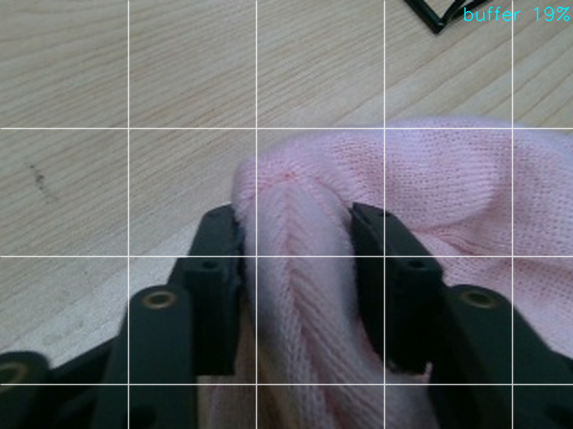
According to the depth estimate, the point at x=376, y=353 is 8.2 cm from the camera.
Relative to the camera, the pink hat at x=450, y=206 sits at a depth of 10.8 cm.
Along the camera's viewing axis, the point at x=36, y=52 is 13.6 cm out.
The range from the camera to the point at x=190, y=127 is 13.7 cm.
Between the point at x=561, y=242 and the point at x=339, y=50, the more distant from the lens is the point at x=339, y=50.
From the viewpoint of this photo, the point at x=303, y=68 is 15.1 cm away.
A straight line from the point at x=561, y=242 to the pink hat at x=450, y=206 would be 2.7 cm long.
